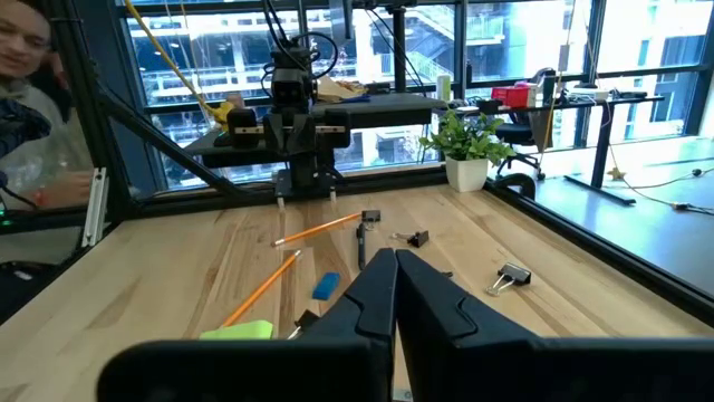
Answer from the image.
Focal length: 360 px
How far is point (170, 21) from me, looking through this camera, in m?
Maybe 3.371 m.
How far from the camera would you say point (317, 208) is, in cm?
71.3 cm from the camera.
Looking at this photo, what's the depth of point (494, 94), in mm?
I'd estimate 2651 mm.
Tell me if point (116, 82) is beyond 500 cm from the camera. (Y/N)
N
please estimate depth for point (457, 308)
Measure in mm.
Its depth is about 69 mm.
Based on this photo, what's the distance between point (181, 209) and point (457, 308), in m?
My estimate is 0.767 m.
